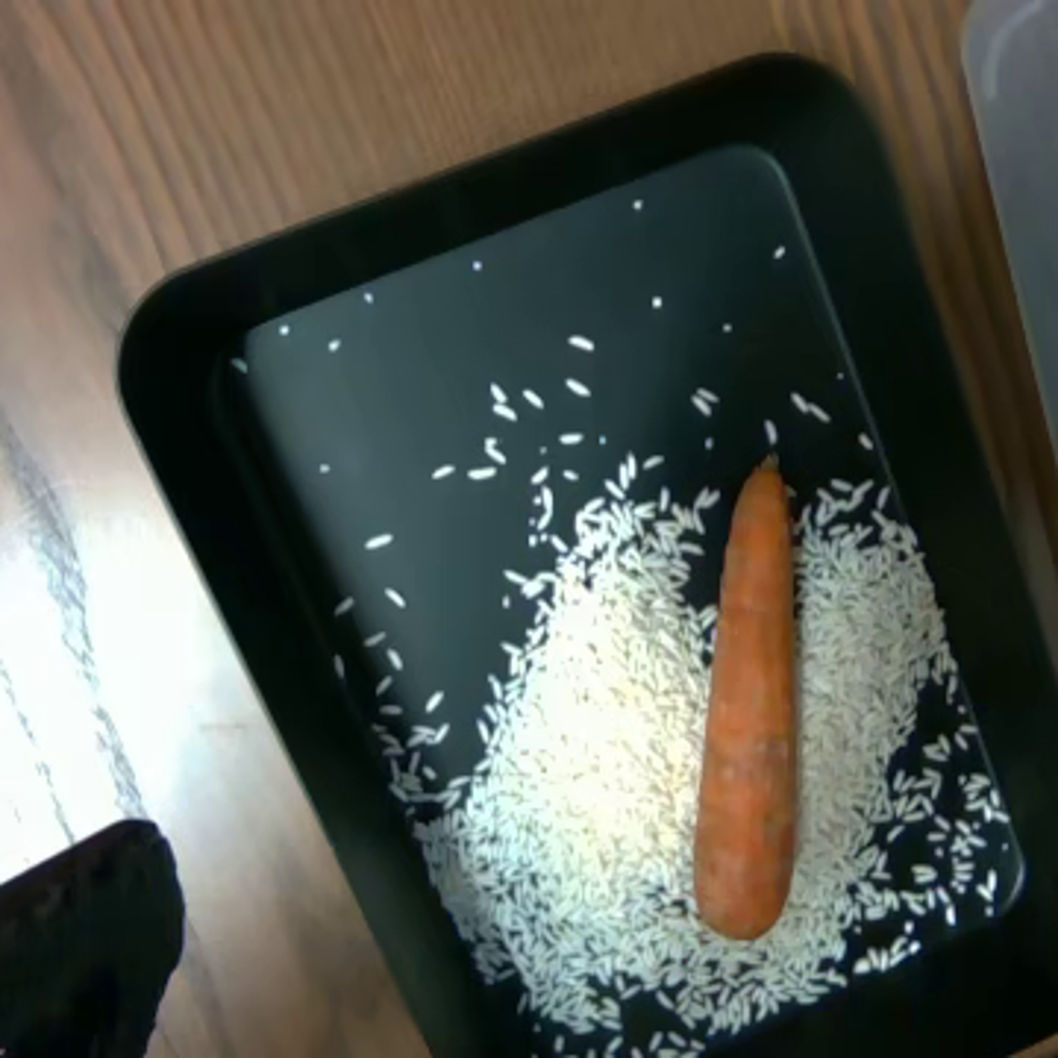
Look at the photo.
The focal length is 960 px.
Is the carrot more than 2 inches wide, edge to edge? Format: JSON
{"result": false}
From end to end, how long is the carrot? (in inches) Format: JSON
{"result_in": 5}
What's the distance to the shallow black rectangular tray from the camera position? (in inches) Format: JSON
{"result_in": 10}
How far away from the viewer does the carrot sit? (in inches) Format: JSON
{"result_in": 10}
